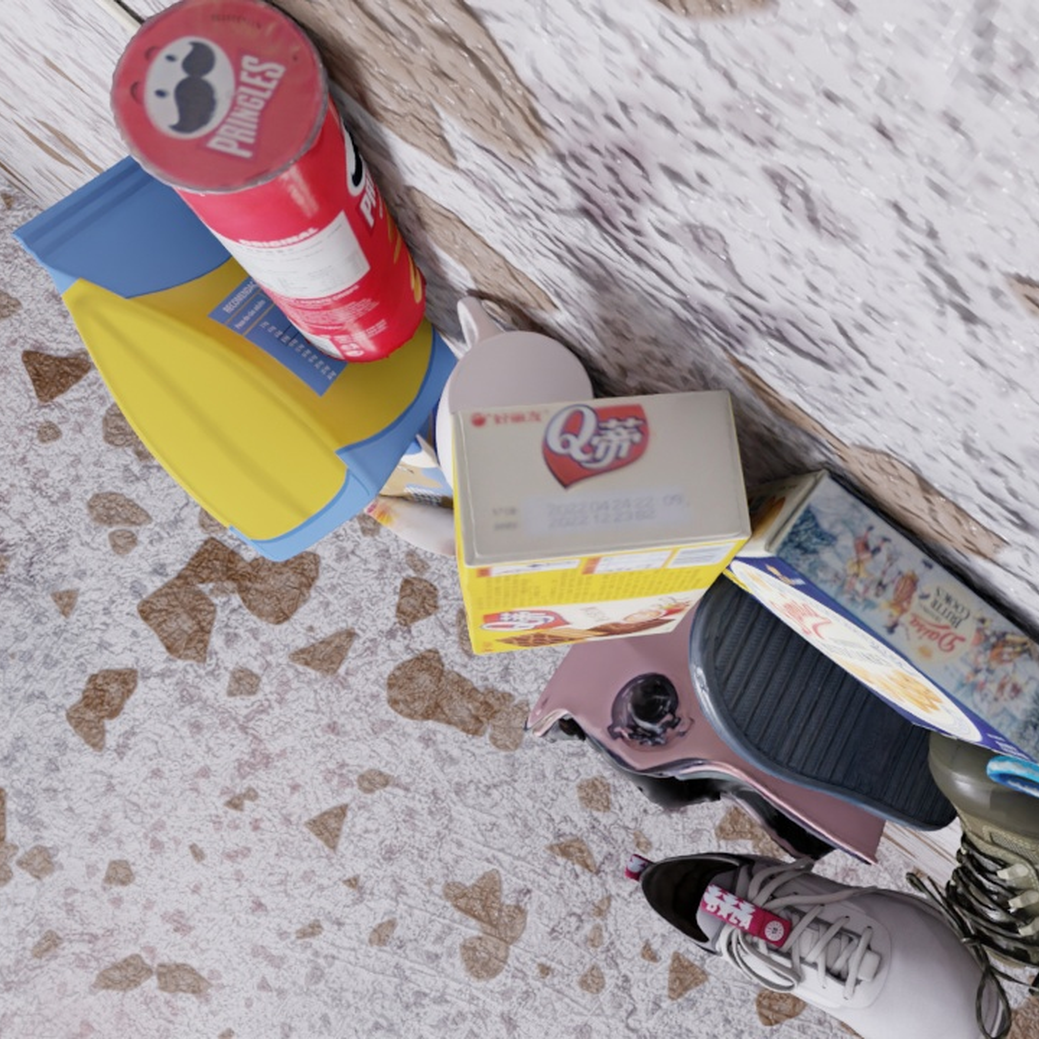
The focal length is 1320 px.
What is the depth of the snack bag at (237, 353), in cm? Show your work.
Edges: (22, 225), (377, 496)
Physical size parallel to the image plane ≈ 24.2 cm
Apparent size = √((377 - 22)² + (496 - 225)²) = 447 px
Depth = focal length × physical size / apparent size = 1320 × 24.2 / 447 = 71.5 cm
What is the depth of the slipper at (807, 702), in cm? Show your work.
Edges: (691, 623), (950, 823)
Physical size parallel to the image plane ≈ 18.3 cm
Apparent size = √((950 - 691)² + (823 - 623)²) = 327 px
Depth = focal length × physical size / apparent size = 1320 × 18.3 / 327 = 73.9 cm
